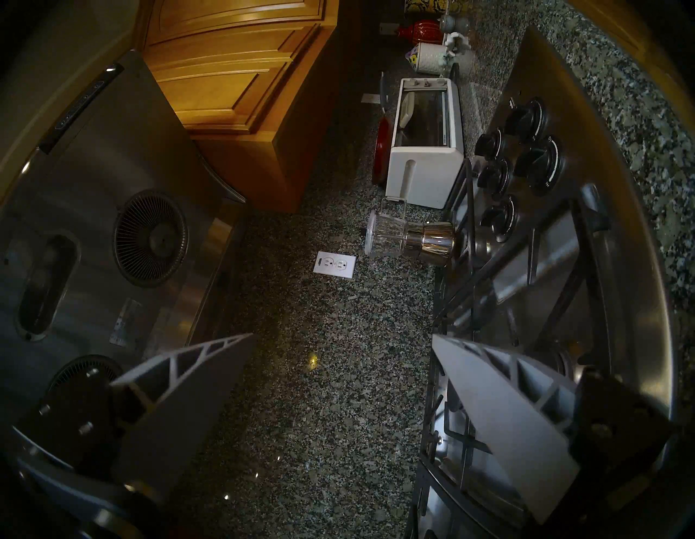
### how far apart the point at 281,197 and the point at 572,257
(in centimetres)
72.8 cm

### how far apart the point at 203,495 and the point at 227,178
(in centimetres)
83.0 cm

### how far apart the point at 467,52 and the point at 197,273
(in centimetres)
103.2 cm

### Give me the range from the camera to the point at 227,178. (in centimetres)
74.3 cm

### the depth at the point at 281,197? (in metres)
0.781 m

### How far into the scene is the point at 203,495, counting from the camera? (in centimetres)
51.3 cm

